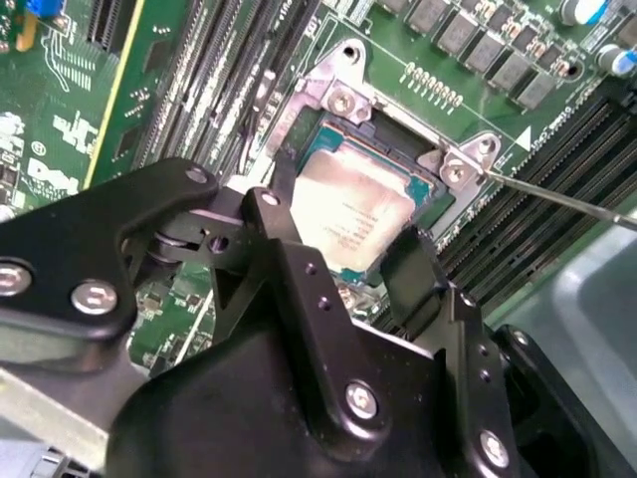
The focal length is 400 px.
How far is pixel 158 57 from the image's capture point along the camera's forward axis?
0.374 feet

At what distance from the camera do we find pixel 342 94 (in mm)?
125

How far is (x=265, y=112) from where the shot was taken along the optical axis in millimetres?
133

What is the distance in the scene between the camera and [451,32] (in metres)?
0.112

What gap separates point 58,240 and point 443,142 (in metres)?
0.112

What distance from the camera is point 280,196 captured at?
110 mm

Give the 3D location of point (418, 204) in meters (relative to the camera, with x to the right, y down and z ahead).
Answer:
(0.037, -0.012, 0.145)

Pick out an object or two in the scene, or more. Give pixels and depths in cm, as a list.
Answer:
- socket [344,100]: 12.5 cm
- cpu [352,209]: 14.4 cm

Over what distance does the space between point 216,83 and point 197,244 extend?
5.8cm

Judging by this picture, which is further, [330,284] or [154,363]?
[154,363]

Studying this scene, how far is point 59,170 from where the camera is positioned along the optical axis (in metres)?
0.152

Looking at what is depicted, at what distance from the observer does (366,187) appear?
0.139 meters

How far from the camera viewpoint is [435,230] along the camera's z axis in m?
0.155

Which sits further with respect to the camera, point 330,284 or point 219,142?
point 219,142

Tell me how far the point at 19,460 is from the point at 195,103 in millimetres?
215

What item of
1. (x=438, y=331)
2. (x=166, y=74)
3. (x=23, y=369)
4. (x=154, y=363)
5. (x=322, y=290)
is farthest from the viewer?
(x=154, y=363)

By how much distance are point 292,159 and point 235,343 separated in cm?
8.5

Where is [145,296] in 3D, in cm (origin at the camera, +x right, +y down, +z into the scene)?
(-8.1, 2.8, 18.6)
